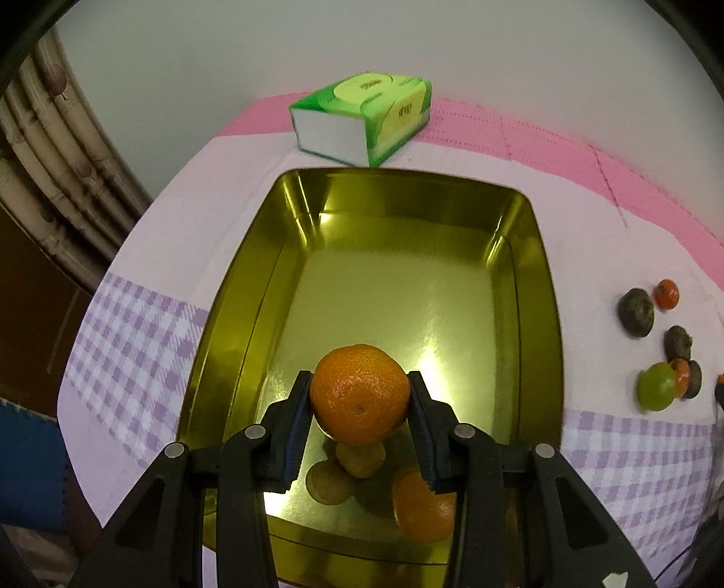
From the camera's viewpoint, the farther of the spot at x=290, y=216 and the spot at x=532, y=137 is the spot at x=532, y=137.
From the viewpoint of this photo, the spot at x=455, y=431 is 8 cm away.
distance from the spot at x=425, y=279 to the spot at x=290, y=216 is roughly 11 cm
The distance from the camera to the spot at x=286, y=521 is 12 cm.
Checking the spot at x=278, y=150 against the spot at x=425, y=279, the farther from the camera turns out to be the spot at x=278, y=150.
From where the picture was taken, the spot at x=516, y=406 is about 14 cm away.
